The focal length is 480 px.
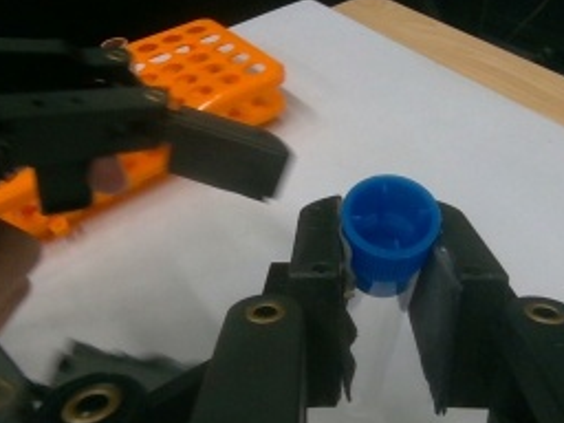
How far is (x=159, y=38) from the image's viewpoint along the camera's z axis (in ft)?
1.348

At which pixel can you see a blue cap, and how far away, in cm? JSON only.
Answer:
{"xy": [391, 232], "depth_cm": 9.7}

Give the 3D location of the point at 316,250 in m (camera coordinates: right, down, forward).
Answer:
(0.006, 0.006, 0.080)

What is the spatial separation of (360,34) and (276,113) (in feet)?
0.556

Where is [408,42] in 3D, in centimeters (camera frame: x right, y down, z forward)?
(13.6, -18.0, 49.9)

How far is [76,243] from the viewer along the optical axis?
324 millimetres

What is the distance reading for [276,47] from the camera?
0.480 metres

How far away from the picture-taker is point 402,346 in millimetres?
245

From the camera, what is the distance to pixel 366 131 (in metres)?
0.373

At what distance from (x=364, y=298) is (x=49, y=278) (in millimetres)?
268

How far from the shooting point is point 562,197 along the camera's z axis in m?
0.302

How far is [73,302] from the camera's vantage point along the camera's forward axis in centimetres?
29.2

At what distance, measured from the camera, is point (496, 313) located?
0.071 meters

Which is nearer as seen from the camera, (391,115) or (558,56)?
(391,115)

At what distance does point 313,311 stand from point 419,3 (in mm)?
1592

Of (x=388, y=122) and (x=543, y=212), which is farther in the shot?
(x=388, y=122)

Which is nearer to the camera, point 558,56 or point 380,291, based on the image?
point 380,291

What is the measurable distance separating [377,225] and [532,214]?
244mm
